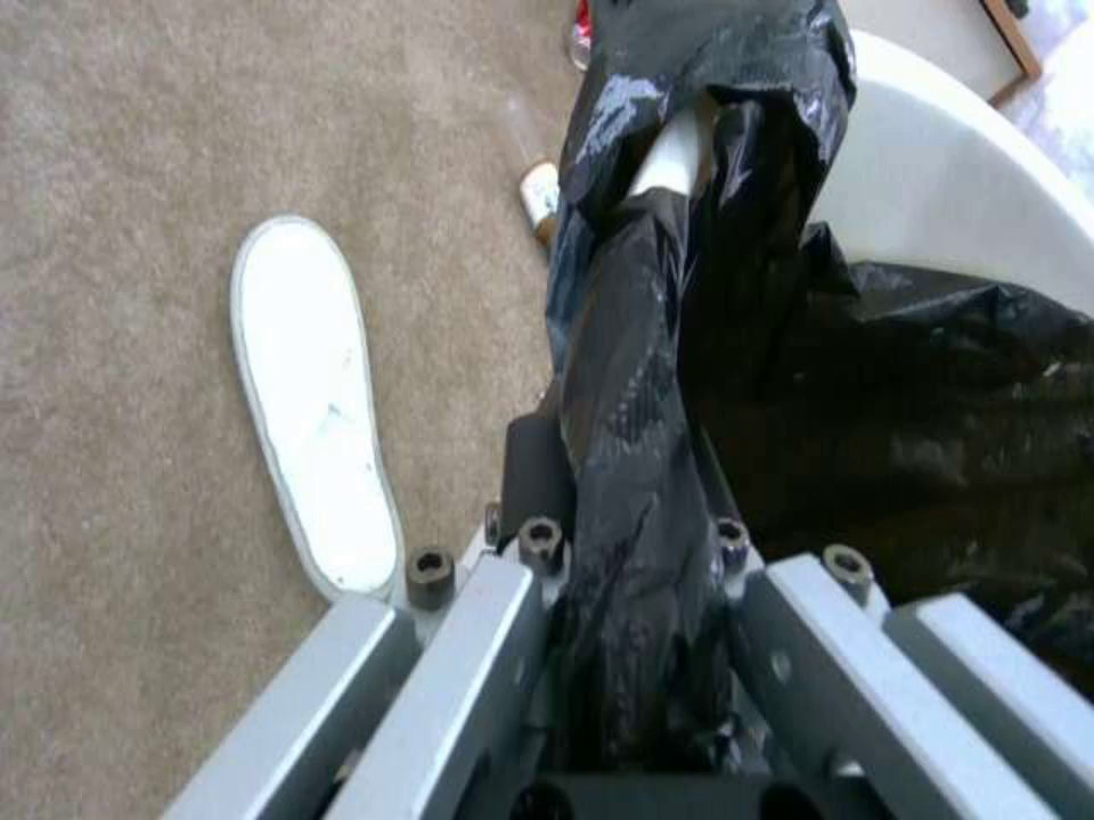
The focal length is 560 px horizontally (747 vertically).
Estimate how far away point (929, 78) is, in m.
0.168
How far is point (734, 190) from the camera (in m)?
0.124
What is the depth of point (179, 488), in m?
0.416
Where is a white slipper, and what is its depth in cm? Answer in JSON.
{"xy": [298, 326], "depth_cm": 47.2}
